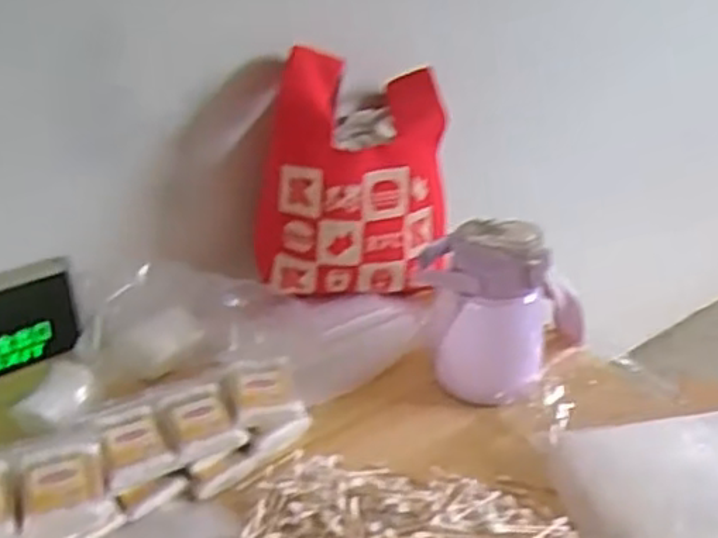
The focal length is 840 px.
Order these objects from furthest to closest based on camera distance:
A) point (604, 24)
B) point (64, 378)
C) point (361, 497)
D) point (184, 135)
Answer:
point (604, 24)
point (184, 135)
point (64, 378)
point (361, 497)

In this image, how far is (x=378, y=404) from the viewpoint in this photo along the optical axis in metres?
0.824

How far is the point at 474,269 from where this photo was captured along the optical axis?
0.767m

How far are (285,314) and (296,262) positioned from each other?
5.9 cm

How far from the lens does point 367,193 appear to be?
2.940 feet

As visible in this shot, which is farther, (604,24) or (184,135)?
(604,24)

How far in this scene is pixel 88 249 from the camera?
881 millimetres

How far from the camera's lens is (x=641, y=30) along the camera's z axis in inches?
77.66

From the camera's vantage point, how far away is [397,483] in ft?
2.325

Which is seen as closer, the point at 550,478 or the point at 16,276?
the point at 550,478

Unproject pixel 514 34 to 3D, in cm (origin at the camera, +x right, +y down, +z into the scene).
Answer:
(37.3, -56.5, 201.5)

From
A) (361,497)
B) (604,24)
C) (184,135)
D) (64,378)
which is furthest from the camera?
(604,24)

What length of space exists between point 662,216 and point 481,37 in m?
0.619

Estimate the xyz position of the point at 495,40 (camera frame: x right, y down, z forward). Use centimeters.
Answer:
(33.0, -55.3, 202.1)

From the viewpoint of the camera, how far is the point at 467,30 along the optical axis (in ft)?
6.615

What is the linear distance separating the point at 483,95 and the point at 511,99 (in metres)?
0.070

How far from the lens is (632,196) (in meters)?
2.055

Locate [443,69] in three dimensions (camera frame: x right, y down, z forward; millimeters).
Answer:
(205, -483, 2031)

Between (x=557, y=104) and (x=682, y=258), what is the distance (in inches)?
19.08

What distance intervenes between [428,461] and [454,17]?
1.460 m

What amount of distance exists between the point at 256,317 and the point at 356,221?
146 mm

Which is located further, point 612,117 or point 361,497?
point 612,117

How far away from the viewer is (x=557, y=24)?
200.1 cm
